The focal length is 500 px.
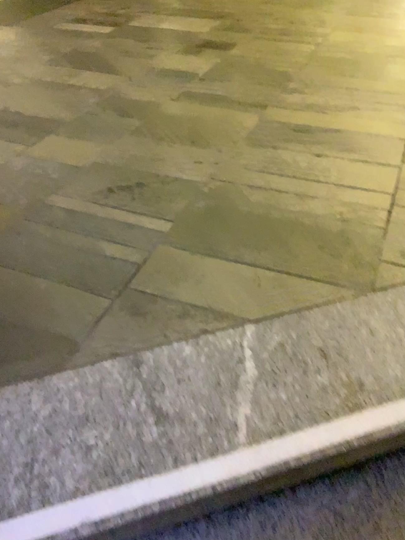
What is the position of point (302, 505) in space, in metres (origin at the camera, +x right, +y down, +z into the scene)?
(0.20, 0.48, 1.01)

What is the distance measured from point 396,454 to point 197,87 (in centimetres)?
199

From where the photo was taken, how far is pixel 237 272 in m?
1.35

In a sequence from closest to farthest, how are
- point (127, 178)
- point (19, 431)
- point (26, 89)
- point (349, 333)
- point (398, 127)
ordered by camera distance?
point (19, 431), point (349, 333), point (127, 178), point (398, 127), point (26, 89)

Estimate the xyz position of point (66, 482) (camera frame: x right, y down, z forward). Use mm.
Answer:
(-245, 383, 902)

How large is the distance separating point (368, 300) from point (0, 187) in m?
1.27

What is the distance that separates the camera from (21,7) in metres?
4.07

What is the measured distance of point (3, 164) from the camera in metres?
1.88

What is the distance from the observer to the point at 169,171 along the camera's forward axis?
180cm

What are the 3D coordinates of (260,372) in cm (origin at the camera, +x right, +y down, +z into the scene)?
(13, 22, 109)

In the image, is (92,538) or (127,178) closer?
(92,538)

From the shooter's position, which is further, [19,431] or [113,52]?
[113,52]

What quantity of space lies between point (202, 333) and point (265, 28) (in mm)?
2901

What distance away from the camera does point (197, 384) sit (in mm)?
1066

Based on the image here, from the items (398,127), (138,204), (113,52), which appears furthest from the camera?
(113,52)

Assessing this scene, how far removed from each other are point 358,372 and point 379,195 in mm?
790

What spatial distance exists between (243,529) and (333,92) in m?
2.09

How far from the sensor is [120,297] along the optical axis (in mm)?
1284

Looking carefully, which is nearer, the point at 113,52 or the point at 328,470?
the point at 328,470

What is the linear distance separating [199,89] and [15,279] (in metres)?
1.55

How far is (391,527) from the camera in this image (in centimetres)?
98

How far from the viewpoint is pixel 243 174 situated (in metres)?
1.78

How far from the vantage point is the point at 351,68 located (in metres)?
2.74
